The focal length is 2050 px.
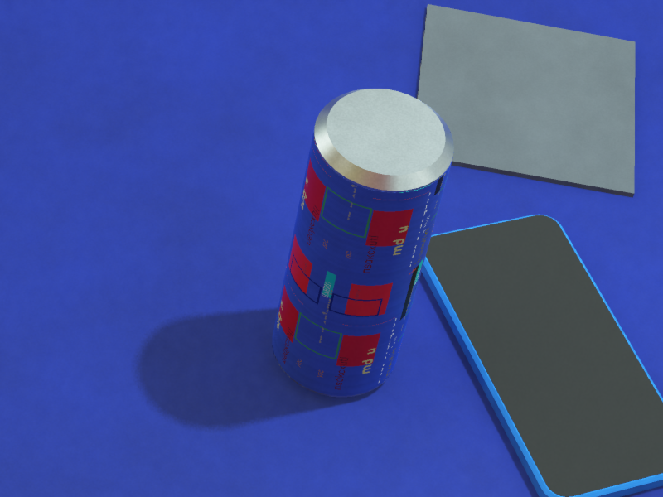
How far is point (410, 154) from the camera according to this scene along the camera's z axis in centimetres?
75.9

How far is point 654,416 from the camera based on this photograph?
2.811ft

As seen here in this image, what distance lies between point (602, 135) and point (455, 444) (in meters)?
0.20

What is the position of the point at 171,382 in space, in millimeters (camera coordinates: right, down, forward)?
(-65, 55, 842)

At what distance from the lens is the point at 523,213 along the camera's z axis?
934 millimetres

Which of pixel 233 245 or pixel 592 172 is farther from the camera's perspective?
pixel 592 172

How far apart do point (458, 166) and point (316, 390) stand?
15.7cm

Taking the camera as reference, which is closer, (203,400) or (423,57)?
(203,400)

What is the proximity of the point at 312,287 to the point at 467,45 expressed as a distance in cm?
23.9

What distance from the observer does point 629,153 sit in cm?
96.6

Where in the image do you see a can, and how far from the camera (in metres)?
(360, 239), 0.772 metres

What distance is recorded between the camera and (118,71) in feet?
3.14

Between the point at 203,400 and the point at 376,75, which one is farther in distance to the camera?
the point at 376,75

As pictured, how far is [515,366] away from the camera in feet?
2.83

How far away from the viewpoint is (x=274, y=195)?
919 millimetres

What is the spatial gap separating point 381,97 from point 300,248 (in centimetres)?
6.9

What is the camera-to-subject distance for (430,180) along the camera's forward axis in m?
0.76

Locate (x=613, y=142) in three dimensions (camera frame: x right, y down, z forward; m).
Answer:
(0.133, -0.050, 0.970)
